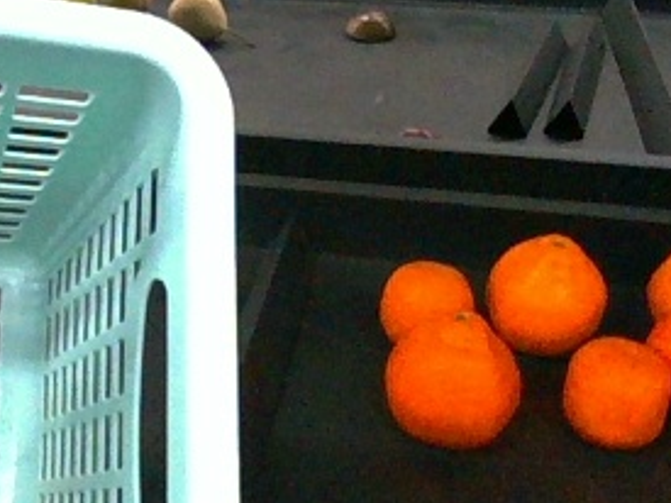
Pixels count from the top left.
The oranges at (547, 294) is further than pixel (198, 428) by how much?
The oranges at (547, 294) sits deeper in the scene than pixel (198, 428), by 518 mm.
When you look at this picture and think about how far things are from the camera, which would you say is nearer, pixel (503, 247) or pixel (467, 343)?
When pixel (503, 247) and pixel (467, 343) are compared by distance to the camera, the closer is pixel (467, 343).
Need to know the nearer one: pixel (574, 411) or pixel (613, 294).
Depth-wise, of pixel (574, 411) and pixel (613, 294), the nearer is pixel (574, 411).
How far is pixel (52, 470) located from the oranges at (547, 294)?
The oranges at (547, 294) lies at a distance from pixel (52, 470) of about 487 mm.
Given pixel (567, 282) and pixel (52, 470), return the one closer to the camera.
Between pixel (567, 282) and pixel (52, 470), the one closer to the camera is pixel (52, 470).
